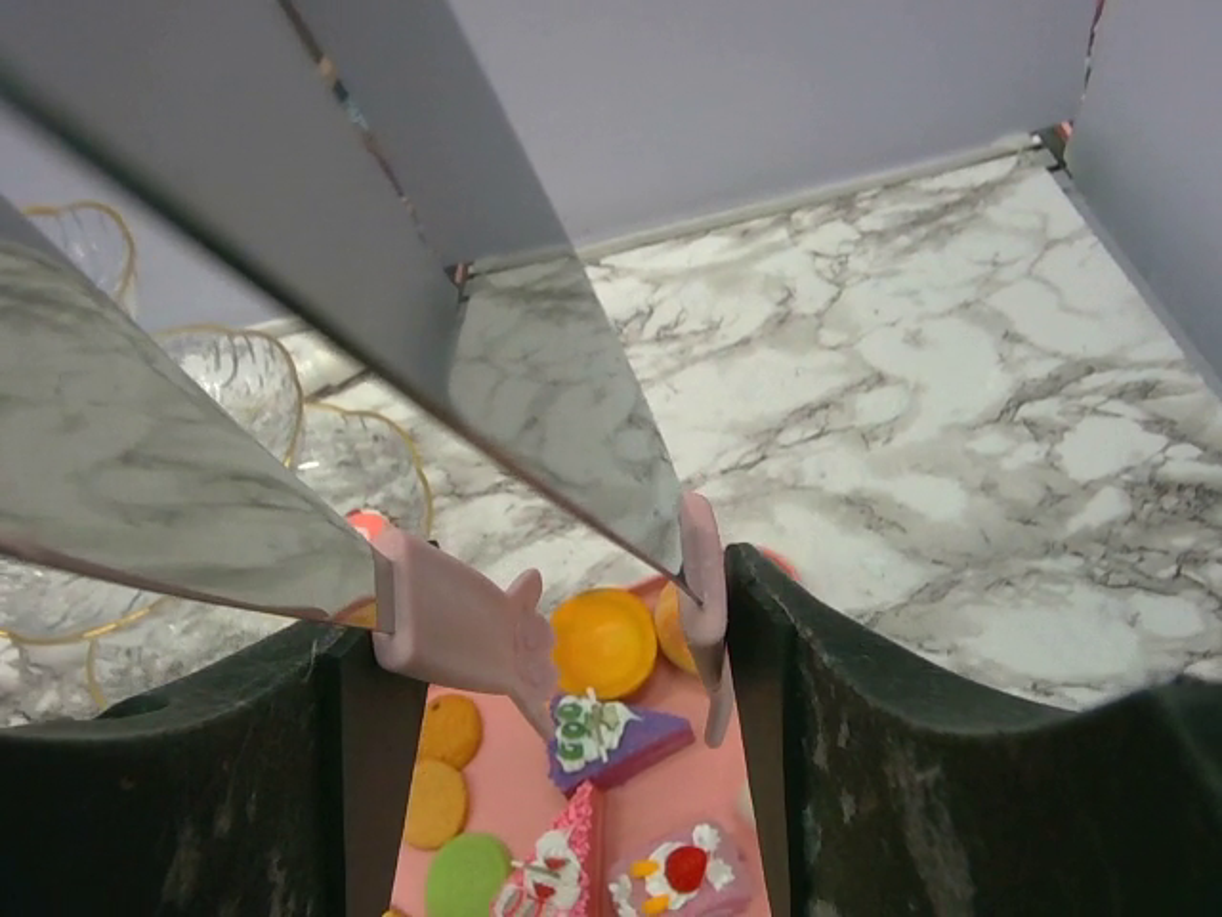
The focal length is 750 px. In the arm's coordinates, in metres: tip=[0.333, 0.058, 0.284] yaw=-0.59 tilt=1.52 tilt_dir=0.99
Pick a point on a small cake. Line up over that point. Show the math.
Small cake: pixel (604, 744)
Spot straight below the gripper: (736, 835)
Gap right in the picture ≈ -0.056 m
Gap up in the picture ≈ 0.036 m
Picture right, in the arm's axes = (cos(yaw), sin(yaw)) = (cos(-0.59), sin(-0.59)) = (0.831, -0.556)
Picture up, in the arm's axes = (-sin(yaw), cos(yaw)) = (0.556, 0.831)
Move = gap right * picture right + gap up * picture up = -0.056 * (0.831, -0.556) + 0.036 * (0.556, 0.831) = (-0.027, 0.061) m
Goal = tip + move = (0.333, 0.058) + (-0.027, 0.061) = (0.306, 0.119) m
Length of the move = sqrt((-0.027)^2 + 0.061^2) = 0.067 m
Lined up before the move (within 0.02 m)? 0.067 >= 0.02, so no
